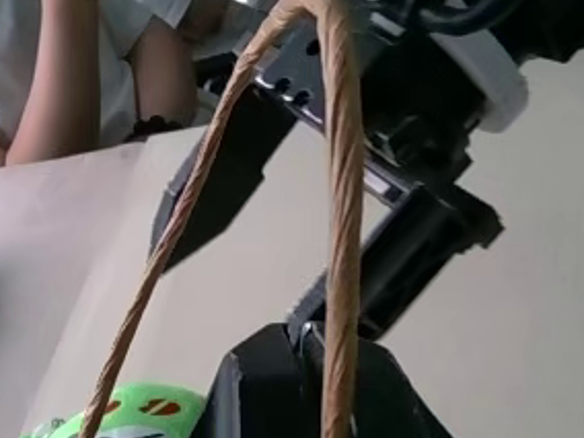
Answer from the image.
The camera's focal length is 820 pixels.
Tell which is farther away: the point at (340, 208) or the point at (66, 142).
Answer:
point at (66, 142)
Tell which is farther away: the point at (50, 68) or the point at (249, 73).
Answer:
point at (50, 68)
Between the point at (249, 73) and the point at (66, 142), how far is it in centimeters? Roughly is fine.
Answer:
68
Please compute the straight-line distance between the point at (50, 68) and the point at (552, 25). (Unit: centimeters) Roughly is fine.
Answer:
67
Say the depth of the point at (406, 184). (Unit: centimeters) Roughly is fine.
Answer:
20
